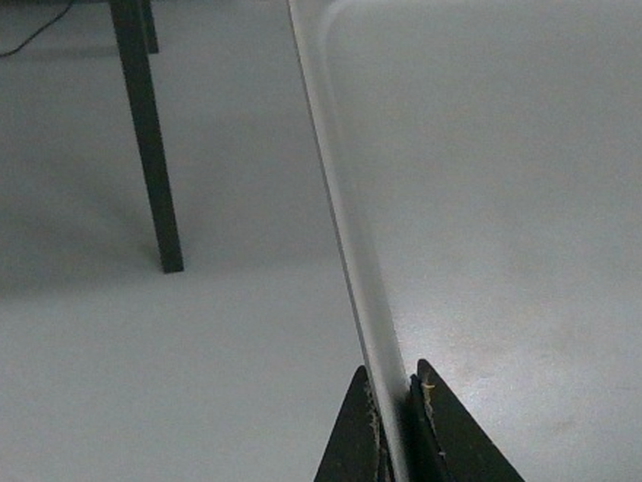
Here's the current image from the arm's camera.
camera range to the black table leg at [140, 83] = 82 centimeters
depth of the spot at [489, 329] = 11 centimeters
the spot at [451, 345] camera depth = 11 centimeters
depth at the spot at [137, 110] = 84 centimeters
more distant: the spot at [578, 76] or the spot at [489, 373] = The spot at [578, 76]
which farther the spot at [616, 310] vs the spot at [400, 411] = The spot at [616, 310]
